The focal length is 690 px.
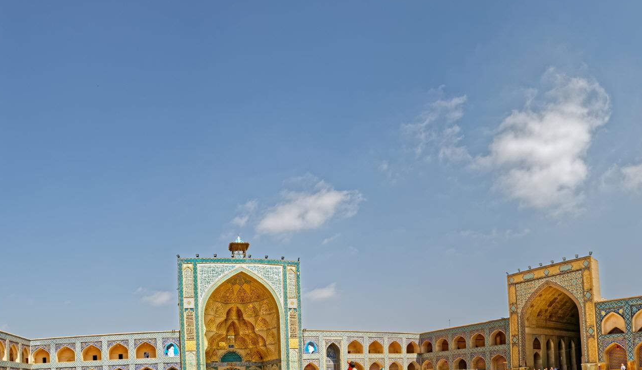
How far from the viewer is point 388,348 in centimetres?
4586

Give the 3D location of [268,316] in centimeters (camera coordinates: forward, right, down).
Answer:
(3772, -293, 727)

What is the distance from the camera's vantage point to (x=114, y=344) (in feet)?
131

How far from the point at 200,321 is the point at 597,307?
64.1ft

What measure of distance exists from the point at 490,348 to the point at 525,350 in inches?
135

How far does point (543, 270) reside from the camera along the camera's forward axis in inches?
1405

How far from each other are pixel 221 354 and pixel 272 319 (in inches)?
148

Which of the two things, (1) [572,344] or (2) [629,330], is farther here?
(1) [572,344]

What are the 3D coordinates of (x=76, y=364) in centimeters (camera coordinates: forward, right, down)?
(3905, -1419, 1040)

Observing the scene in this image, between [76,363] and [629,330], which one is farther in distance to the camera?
[76,363]

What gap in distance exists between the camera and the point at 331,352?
43.8m

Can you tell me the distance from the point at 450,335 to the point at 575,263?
455 inches

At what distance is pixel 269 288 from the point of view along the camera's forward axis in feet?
120

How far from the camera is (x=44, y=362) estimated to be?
39525mm

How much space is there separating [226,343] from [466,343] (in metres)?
14.5

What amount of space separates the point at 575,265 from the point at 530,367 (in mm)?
5897

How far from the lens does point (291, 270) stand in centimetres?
3732

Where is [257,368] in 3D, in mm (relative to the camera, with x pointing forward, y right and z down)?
(38585, -3631, 10383)

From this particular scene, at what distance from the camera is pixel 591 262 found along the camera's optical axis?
111ft

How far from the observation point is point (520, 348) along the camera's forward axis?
118 ft

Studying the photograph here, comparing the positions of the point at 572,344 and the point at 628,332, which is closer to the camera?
the point at 628,332
